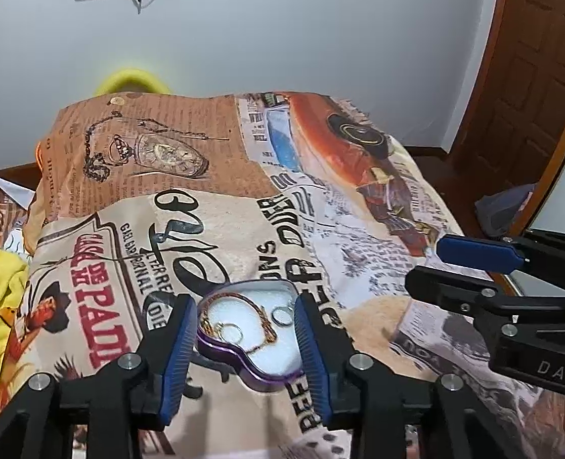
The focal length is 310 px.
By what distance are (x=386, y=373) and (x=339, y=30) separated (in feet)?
5.132

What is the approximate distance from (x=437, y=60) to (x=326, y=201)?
1.756 meters

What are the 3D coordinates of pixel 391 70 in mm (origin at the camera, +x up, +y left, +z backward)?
(884, -640, -1520)

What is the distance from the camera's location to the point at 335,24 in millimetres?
1229

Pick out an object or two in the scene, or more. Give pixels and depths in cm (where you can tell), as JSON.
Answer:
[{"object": "thin silver ring", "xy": [281, 317]}, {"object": "gold chain bracelet", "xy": [241, 324]}, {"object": "purple heart-shaped box", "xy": [244, 360], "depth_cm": 22.4}, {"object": "newspaper-print blanket", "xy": [164, 182], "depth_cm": 40.4}]

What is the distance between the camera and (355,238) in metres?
0.402

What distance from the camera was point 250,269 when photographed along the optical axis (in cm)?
31.5

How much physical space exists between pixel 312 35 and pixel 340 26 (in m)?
0.158

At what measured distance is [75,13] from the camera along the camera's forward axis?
777mm

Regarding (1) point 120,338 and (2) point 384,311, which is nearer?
(1) point 120,338

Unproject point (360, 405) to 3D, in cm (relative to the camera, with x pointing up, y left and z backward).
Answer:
(-4.3, -2.0, -6.7)

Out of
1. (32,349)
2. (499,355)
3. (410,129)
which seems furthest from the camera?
(410,129)

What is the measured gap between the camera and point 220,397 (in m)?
0.220

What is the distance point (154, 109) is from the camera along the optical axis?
0.588m

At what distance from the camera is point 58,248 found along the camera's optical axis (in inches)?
13.15

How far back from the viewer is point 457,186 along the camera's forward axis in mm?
1852

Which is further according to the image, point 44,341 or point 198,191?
point 198,191

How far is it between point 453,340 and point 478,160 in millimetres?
1986
